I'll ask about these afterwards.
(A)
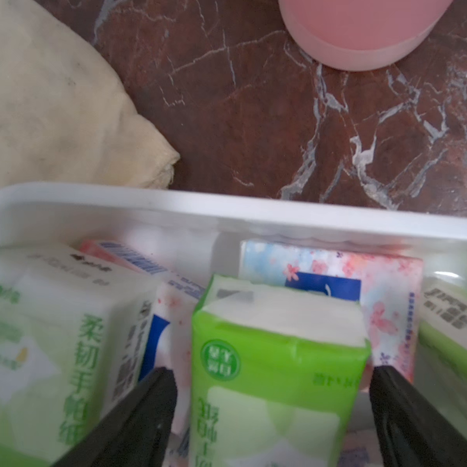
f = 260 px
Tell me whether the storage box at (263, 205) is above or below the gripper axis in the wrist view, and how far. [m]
Up 0.061 m

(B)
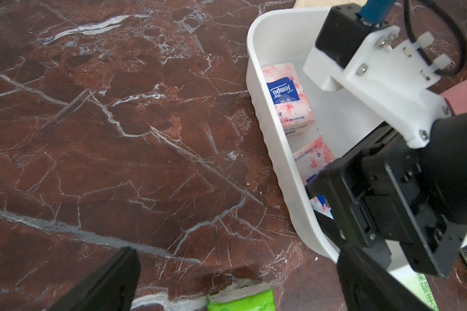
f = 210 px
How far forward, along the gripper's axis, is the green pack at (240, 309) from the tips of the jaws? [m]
About 0.021 m

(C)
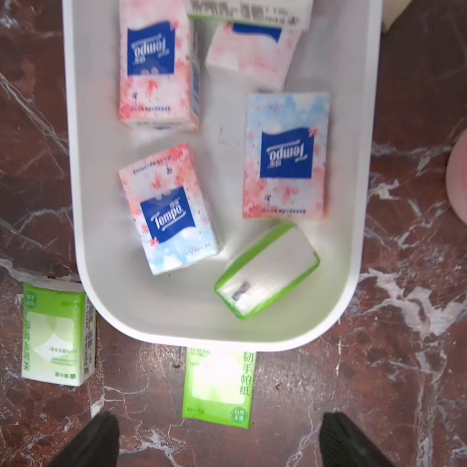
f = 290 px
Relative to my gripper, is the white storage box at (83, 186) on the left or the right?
Left

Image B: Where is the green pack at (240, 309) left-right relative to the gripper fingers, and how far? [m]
Right 0.002 m

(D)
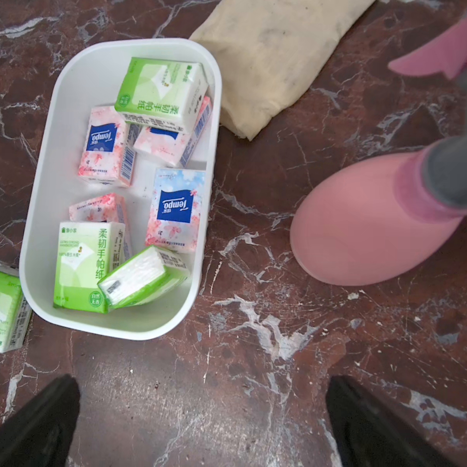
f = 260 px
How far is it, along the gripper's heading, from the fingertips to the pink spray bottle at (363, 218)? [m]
About 0.066 m

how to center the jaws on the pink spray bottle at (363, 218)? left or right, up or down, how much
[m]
Right 0.084 m, then up 0.033 m

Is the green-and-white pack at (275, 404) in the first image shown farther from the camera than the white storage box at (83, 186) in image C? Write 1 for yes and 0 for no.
0

